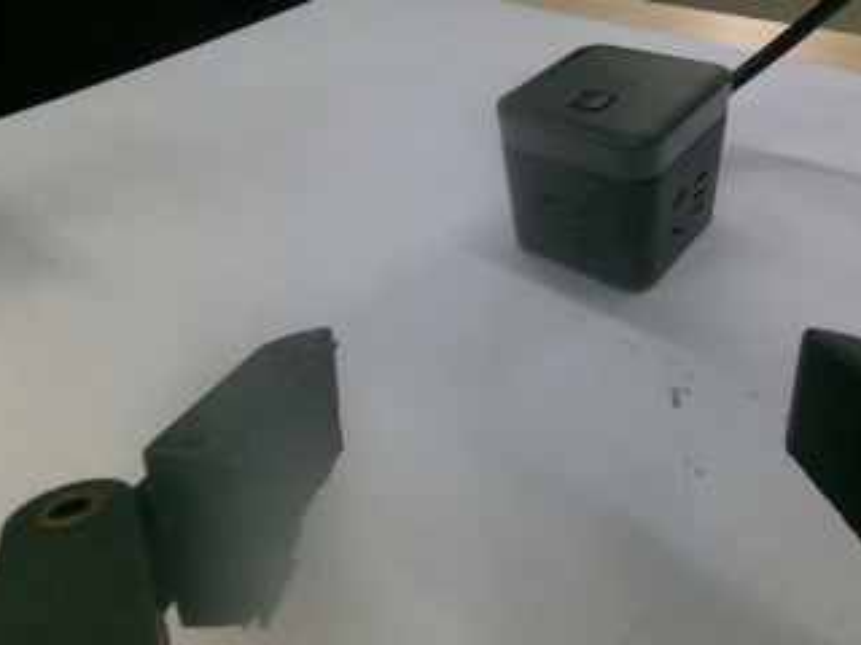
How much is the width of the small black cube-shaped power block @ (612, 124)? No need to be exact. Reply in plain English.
It's about 7 centimeters across.
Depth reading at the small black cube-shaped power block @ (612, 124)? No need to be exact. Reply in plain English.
The camera is 17 centimeters from the small black cube-shaped power block @ (612, 124).
